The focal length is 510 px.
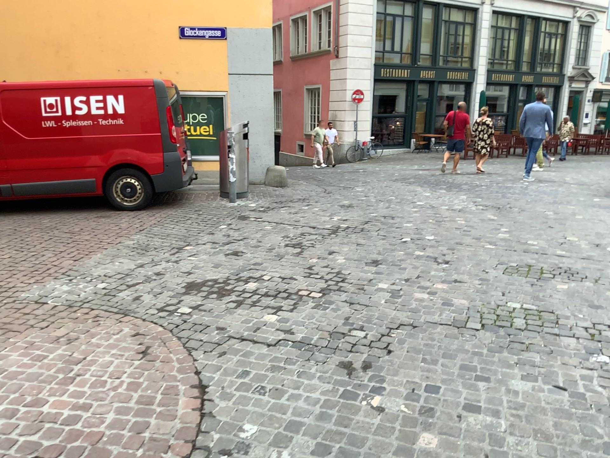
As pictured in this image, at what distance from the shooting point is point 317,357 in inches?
119

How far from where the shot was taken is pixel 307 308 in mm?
3799

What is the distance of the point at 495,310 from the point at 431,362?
39.9 inches

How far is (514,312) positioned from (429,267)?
3.68 ft

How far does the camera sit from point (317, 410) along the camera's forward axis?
249 centimetres

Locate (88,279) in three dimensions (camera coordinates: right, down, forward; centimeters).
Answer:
(-187, 44, 447)

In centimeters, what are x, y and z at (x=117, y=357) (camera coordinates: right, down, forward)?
(-109, 77, 302)

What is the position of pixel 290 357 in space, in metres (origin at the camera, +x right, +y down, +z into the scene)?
(-0.06, 0.77, 3.02)

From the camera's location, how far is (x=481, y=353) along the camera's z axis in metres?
3.04

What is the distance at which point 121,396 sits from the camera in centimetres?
262

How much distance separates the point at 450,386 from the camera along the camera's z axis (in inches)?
105

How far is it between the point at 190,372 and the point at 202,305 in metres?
1.04

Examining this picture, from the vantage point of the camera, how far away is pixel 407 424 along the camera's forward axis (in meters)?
2.37

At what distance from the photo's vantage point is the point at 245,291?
4168 millimetres

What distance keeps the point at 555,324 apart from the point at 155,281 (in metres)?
3.16

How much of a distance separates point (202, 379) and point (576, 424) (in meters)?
1.87

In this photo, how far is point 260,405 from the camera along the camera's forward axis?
8.34ft

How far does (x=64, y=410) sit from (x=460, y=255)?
148 inches
